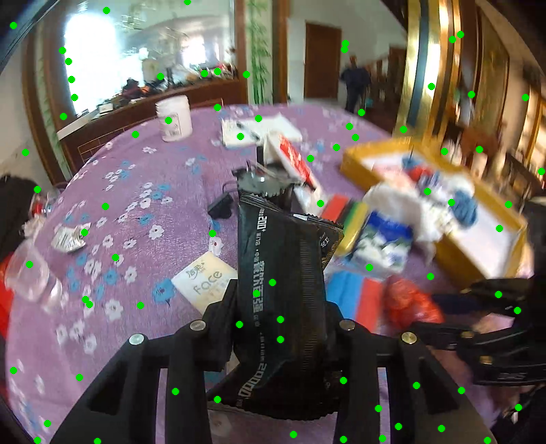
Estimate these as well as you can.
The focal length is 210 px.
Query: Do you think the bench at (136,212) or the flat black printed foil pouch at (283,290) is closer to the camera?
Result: The flat black printed foil pouch
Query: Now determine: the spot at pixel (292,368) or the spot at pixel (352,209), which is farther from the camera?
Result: The spot at pixel (352,209)
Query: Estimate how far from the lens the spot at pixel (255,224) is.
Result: 0.114m
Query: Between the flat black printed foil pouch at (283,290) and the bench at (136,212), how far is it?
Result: 0.273m
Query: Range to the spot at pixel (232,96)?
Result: 1.022m
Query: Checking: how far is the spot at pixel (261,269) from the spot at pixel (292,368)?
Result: 0.046m
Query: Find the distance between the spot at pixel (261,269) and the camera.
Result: 0.096m
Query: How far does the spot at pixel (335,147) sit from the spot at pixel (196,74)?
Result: 1.057m
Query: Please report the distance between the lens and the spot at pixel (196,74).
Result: 0.917m
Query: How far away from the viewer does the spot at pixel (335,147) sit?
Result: 0.407m
